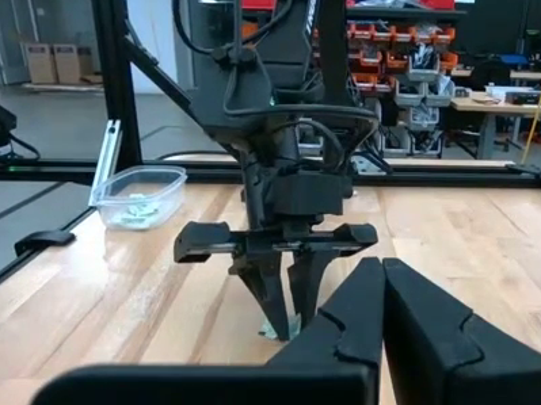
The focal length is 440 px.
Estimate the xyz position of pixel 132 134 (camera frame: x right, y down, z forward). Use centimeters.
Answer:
(-22.0, -11.0, 74.8)

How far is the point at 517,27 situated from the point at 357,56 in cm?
212.2

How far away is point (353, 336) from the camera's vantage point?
65 millimetres

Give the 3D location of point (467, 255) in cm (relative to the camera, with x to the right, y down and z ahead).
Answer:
(23.8, 6.4, 50.6)

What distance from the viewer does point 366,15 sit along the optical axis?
6.736 ft

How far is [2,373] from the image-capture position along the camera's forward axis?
1.170 ft

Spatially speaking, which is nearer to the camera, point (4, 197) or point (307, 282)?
point (307, 282)

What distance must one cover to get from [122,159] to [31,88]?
18.378 ft

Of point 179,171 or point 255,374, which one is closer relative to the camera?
point 255,374

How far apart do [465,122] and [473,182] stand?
1.970 m

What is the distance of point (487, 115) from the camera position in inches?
87.96

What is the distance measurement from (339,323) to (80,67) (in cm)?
572.1

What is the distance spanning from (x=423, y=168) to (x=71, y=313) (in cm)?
58.7

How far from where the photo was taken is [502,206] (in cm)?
64.9

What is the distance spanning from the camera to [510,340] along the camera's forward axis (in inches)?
2.37

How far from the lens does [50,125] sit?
3.779m

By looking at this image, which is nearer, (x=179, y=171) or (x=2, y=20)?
(x=179, y=171)

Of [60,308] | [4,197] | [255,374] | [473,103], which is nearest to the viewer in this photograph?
[255,374]

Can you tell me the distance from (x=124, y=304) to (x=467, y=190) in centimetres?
56.2

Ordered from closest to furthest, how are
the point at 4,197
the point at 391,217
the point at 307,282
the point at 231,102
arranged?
the point at 231,102
the point at 307,282
the point at 391,217
the point at 4,197

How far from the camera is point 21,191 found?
3.234m

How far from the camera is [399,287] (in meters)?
0.083

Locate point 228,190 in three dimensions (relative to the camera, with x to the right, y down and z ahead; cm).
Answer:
(-6.5, -2.0, 73.2)
